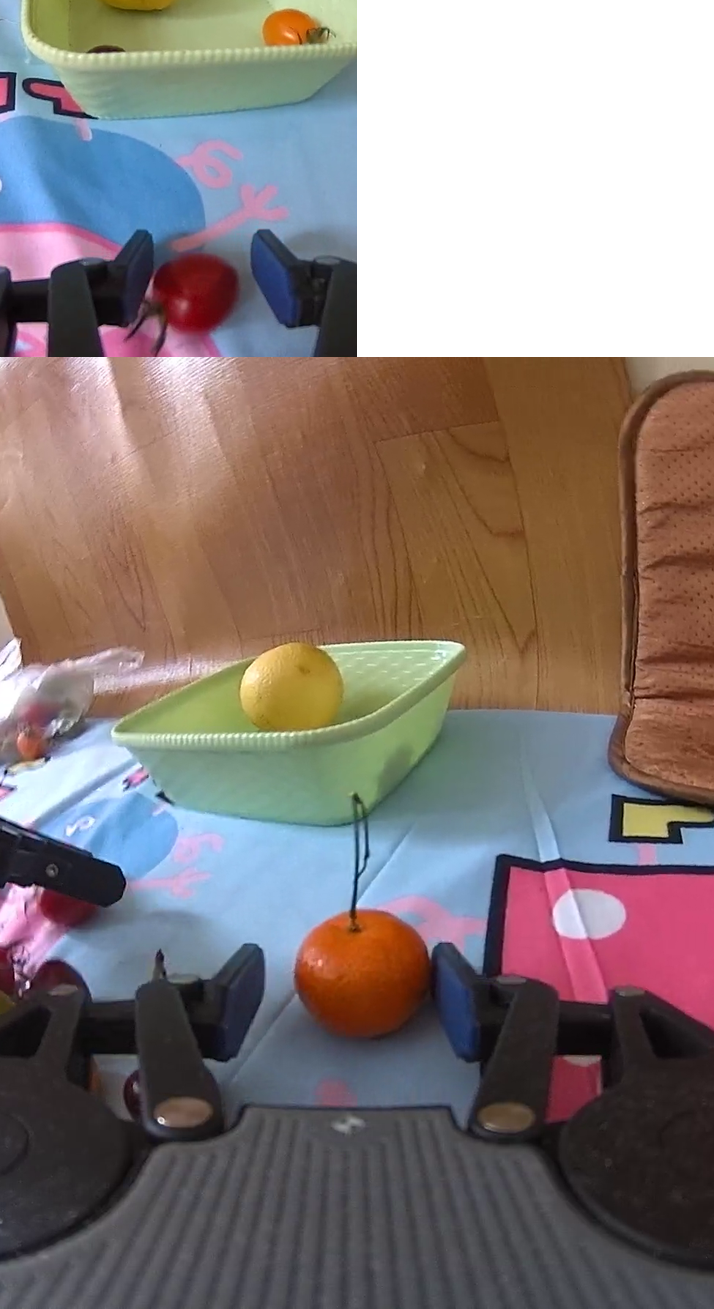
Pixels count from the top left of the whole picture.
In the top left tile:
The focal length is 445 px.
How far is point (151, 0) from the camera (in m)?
0.25
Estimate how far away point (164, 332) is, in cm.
15.1
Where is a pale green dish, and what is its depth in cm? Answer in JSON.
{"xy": [216, 80], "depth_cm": 19.3}
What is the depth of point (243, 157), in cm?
21.0
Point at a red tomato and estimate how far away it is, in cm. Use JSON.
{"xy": [195, 291], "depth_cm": 14.1}
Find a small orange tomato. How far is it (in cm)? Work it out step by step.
Position in the image: (289, 27)
Edge pixels: (262, 27), (327, 27)
Apparent size = 327 − 262 = 65 px
Real size ≈ 3.6 cm
Depth = focal length × real size ÷ apparent size = 445 × 3.6 ÷ 65 = 24.6 cm
